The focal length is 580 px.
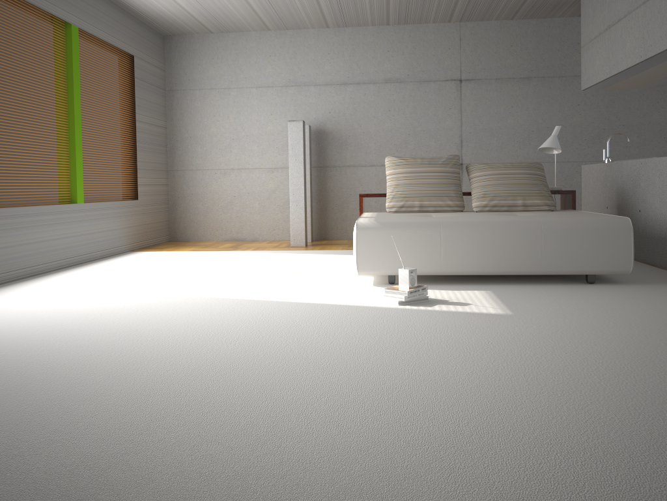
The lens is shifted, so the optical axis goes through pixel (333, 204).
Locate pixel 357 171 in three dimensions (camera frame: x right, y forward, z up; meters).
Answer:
(0.36, 8.56, 0.48)

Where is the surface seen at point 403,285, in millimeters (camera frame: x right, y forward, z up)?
(480, 3948, -555)

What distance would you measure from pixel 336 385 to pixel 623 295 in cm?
267

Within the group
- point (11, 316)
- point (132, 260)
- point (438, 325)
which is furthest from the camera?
point (132, 260)

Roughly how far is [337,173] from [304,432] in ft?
22.4

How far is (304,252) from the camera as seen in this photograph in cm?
701

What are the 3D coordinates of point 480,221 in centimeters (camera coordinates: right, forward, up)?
(116, 454, -13)

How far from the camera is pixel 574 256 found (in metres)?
4.44

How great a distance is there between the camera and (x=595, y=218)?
4473 millimetres

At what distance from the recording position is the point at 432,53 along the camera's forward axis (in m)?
8.41

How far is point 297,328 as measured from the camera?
3274 mm

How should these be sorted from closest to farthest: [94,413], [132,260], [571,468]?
[571,468] → [94,413] → [132,260]

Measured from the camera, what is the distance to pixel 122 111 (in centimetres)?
785

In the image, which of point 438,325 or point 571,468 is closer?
point 571,468

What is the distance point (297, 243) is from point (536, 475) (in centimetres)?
623

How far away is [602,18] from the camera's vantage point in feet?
21.7

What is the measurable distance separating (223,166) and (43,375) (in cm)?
639

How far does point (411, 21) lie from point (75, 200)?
16.8 ft

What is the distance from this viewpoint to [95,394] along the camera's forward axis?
7.44 ft

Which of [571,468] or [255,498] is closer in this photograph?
[255,498]

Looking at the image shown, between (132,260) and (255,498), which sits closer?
(255,498)

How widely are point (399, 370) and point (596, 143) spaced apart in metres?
6.89

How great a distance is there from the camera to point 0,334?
10.7 feet
